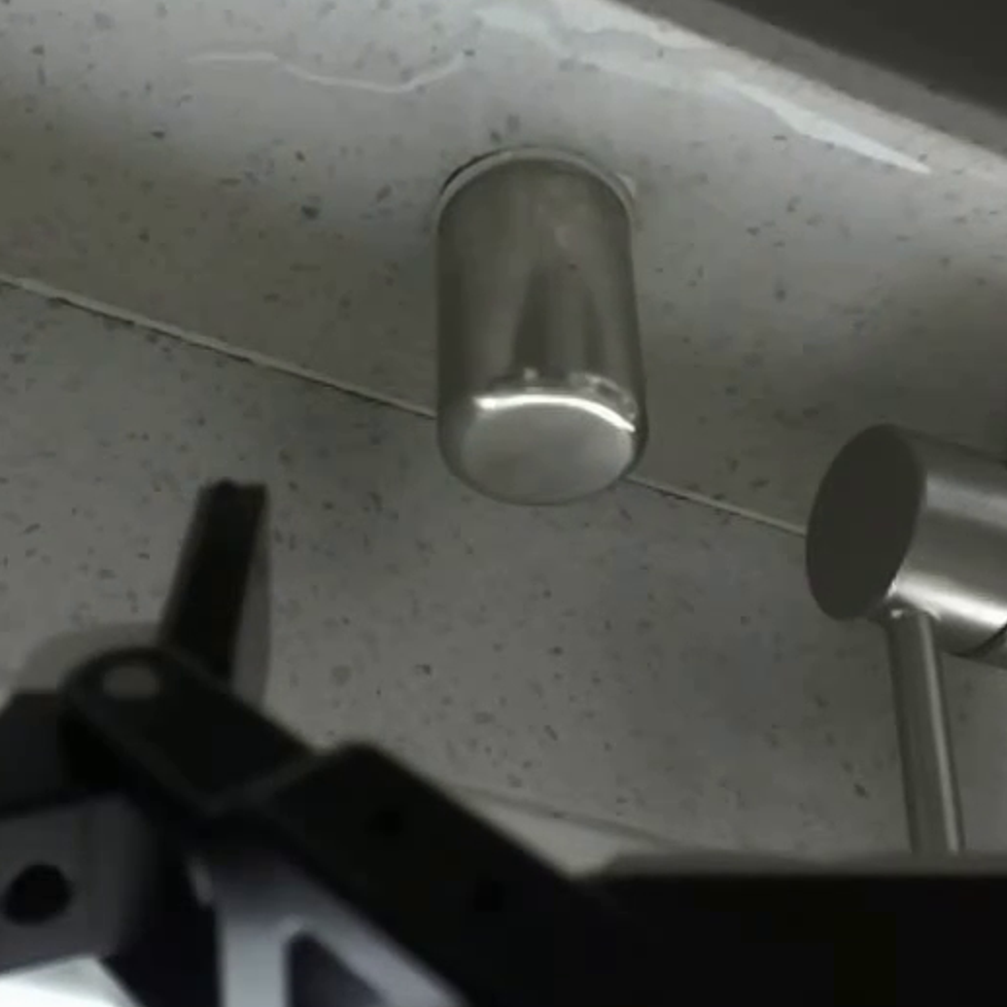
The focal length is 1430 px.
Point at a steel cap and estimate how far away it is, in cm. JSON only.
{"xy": [541, 331], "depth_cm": 27.7}
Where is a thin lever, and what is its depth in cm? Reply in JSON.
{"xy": [924, 726], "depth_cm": 28.3}
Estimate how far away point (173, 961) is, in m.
0.111
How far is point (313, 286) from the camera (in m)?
0.340
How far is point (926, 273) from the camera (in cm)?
32.8
